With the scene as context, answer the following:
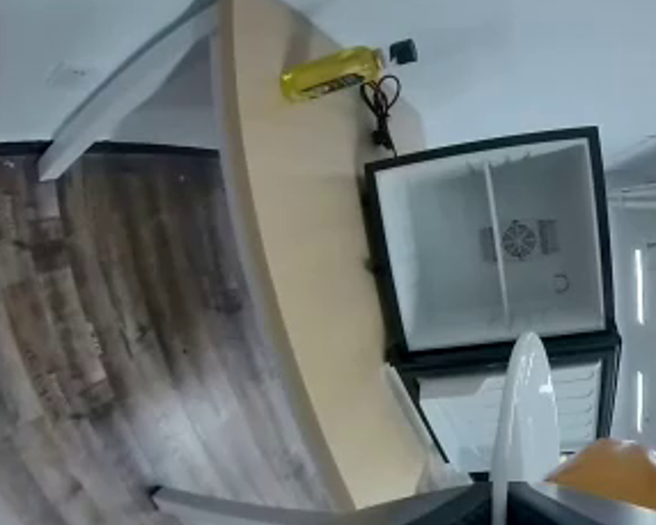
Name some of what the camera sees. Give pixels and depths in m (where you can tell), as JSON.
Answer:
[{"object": "plate", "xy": [521, 413]}, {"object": "food", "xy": [622, 475], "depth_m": 0.072}]

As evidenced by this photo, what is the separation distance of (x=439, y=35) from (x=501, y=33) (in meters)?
0.141

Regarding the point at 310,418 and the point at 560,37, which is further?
the point at 560,37

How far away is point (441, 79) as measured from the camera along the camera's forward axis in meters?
0.934

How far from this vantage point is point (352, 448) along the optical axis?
1.748 ft

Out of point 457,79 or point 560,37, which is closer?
point 560,37

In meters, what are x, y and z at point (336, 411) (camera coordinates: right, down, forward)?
(0.001, 0.226, 0.522)

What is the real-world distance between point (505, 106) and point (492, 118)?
14.6 cm

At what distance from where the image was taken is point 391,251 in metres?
0.696

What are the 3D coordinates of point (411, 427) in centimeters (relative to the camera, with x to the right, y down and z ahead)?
(17.3, 38.7, 74.7)

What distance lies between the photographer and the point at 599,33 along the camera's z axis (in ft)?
1.913

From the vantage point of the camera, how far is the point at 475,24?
2.067 ft

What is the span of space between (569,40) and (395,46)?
21.74 inches

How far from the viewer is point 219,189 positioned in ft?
4.621

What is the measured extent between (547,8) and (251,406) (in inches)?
58.85

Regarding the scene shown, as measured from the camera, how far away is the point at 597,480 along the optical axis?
0.250 ft

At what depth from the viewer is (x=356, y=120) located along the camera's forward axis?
750 millimetres

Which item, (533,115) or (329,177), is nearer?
(329,177)
